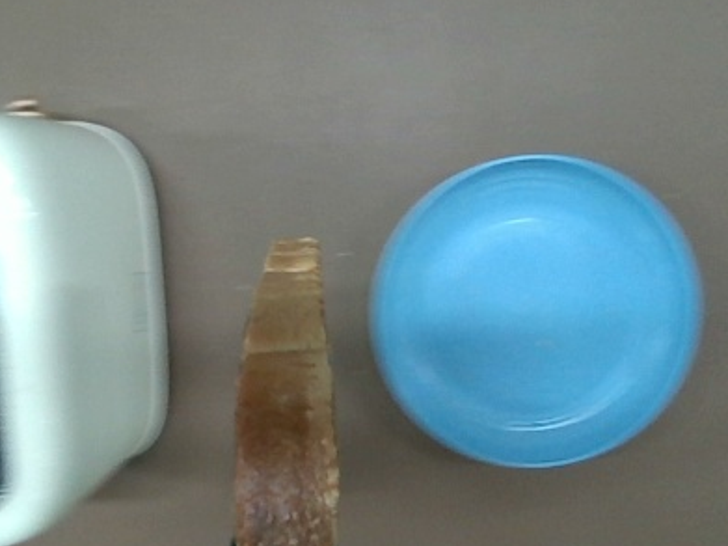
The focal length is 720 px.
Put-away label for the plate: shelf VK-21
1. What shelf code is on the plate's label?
The plate's shelf code is VK-21.
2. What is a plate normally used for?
It is normally used for serving or holding food.
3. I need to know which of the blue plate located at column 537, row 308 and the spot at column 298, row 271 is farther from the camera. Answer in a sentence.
Looking at the blue plate located at column 537, row 308 and the spot at column 298, row 271, the one further back is the blue plate located at column 537, row 308.
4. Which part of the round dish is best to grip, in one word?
Rim
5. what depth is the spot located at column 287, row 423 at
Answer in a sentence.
The depth of the spot located at column 287, row 423 is 5.3 inches.
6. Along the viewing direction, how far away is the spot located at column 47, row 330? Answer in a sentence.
The spot located at column 47, row 330 appears at a camera distance of 13.3 inches.
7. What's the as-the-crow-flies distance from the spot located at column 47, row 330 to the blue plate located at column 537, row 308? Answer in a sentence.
In the real scene, the spot located at column 47, row 330 and the blue plate located at column 537, row 308 are separated by 11.6 inches, point to point.
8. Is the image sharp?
No, somewhat blurry
